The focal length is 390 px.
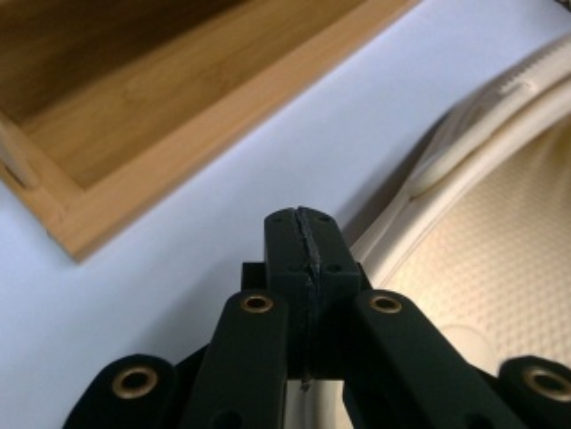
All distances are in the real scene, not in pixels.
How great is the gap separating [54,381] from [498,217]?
7.73 inches

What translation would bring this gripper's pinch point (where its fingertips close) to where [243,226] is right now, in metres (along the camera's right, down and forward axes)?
(-0.021, -0.003, 0.053)

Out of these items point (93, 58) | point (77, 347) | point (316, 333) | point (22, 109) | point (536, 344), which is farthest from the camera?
point (93, 58)

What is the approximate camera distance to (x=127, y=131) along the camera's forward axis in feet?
0.581

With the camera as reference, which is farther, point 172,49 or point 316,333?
point 172,49

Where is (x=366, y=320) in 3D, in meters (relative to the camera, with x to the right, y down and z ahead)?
(0.014, 0.019, 0.069)

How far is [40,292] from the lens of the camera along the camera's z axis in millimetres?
139

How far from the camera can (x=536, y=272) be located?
0.175m

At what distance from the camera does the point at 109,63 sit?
0.199 m

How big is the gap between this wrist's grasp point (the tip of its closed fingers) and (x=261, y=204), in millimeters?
62

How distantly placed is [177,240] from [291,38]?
0.472ft

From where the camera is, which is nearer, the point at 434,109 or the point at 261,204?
the point at 261,204

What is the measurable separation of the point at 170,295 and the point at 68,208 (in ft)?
0.177

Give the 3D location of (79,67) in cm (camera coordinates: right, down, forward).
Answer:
(-10.8, -7.7, 19.5)

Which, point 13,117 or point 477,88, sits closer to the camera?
point 13,117

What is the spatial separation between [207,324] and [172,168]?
0.068m

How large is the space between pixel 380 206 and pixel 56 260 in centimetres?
14.0

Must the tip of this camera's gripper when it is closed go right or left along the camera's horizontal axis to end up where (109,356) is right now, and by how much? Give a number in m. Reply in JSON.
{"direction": "left", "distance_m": 0.064}

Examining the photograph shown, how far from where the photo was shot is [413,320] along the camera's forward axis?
69 mm

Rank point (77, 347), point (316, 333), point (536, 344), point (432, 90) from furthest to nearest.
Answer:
1. point (432, 90)
2. point (536, 344)
3. point (77, 347)
4. point (316, 333)

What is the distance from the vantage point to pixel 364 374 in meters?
0.069

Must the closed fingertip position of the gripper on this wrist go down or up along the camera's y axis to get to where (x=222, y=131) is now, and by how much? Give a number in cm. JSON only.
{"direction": "up", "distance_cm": 4.7}

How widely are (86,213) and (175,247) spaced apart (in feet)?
0.123

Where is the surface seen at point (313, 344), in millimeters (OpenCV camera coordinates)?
(6, 27, 80)

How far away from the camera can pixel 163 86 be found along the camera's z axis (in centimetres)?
19.5

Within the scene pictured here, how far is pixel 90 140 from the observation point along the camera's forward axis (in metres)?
0.172

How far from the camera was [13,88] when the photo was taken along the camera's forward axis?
18.1 cm
